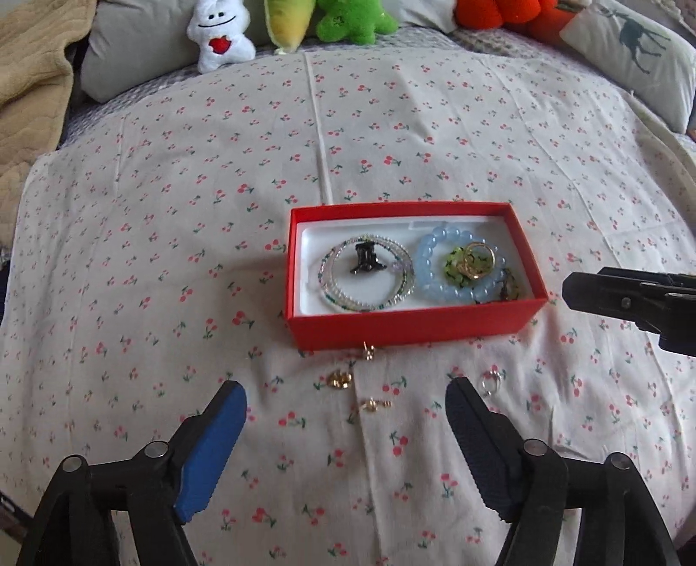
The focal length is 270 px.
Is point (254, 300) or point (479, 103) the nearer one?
point (254, 300)

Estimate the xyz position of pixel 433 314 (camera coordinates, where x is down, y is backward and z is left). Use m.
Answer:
(0.013, -0.195, -0.053)

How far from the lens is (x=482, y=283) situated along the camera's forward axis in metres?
0.22

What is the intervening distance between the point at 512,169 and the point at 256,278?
302 millimetres

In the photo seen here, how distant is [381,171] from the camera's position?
31.7cm

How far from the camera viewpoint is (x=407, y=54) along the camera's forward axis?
15.73 inches

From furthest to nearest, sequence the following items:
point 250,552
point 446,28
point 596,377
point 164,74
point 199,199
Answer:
point 446,28 > point 164,74 > point 199,199 > point 596,377 > point 250,552

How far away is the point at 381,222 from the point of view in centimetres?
24.4

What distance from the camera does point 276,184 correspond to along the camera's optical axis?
1.044 ft

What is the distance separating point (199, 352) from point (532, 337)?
0.27 meters

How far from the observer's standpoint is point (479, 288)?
0.701ft

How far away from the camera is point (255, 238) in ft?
0.94

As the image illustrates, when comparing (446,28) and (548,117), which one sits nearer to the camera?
(548,117)

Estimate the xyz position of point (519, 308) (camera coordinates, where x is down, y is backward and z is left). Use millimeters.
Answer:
(10, -197, -117)

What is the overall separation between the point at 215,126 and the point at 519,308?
16.32 inches

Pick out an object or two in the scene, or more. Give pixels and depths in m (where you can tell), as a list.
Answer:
- pale blue bead bracelet (440, 279)
- silver ring (490, 385)
- cherry-print bedspread (435, 131): 0.350 m
- clear beaded bracelet (366, 279)
- red box (413, 320): 0.200 m
- gold ring (476, 261)

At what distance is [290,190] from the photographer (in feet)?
1.03

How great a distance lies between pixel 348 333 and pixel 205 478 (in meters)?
0.15
